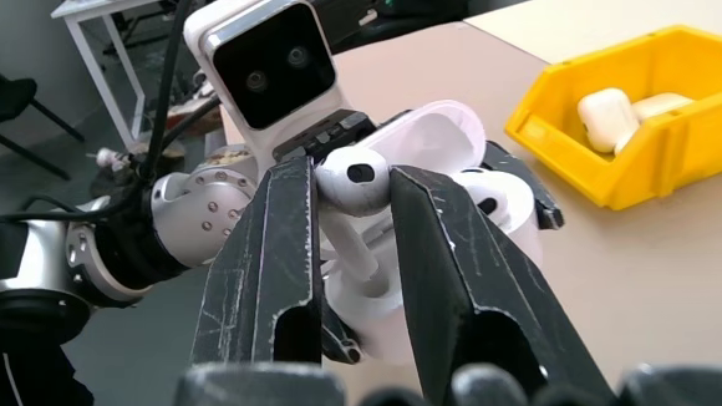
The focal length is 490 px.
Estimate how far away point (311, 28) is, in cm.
17.6
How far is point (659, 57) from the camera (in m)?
0.407
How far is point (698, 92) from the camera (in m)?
0.417
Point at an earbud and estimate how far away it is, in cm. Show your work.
Position in the image: (352, 177)
Opposite edges: (352, 147), (352, 216)
Apparent span = 216 - 147 = 69 px
Real span: about 1.4 cm
Distance from the camera = focal length * real span / apparent span = 490 * 1.4 / 69 = 9.9 cm
